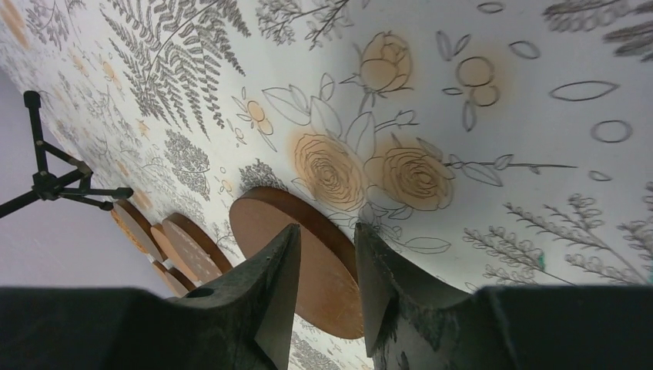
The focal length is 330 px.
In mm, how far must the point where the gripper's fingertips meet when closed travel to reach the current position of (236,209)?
77

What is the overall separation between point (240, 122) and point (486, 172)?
0.378ft

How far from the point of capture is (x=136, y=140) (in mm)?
282

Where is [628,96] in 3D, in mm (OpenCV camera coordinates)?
(61, -19, 67)

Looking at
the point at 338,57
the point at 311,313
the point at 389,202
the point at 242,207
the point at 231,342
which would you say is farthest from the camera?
the point at 311,313

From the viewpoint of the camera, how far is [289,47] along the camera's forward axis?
0.117m

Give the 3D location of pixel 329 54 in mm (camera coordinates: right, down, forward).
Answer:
(0, -44, 108)

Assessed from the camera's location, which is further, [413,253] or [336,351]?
[336,351]

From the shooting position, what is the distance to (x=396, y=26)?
89 millimetres

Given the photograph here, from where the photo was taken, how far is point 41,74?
1.179 feet

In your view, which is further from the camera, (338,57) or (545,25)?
(338,57)

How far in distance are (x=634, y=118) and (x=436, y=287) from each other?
0.055m

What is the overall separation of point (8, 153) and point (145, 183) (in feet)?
1.377

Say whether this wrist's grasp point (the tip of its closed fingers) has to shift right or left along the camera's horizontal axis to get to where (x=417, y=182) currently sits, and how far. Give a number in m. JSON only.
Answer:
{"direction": "right", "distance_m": 0.031}

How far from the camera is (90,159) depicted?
17.99 inches

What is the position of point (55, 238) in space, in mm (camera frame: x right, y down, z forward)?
(-514, 93, 615)

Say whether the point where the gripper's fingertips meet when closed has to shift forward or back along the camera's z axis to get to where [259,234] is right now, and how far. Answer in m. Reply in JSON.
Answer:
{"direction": "forward", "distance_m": 0.052}

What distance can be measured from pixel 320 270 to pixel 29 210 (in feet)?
2.196

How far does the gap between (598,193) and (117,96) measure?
29.3 cm

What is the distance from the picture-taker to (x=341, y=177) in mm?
140

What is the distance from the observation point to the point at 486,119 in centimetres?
8.8

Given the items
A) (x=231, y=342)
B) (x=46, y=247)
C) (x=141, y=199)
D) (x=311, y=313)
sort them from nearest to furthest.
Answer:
(x=231, y=342), (x=311, y=313), (x=141, y=199), (x=46, y=247)

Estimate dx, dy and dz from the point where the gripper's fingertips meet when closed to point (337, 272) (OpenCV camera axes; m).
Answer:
(0.005, 0.023, 0.016)

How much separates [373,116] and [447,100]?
2.6 cm

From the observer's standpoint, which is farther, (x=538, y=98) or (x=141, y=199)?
(x=141, y=199)

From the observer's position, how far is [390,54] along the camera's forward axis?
95mm

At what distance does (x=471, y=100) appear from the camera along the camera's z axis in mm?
88
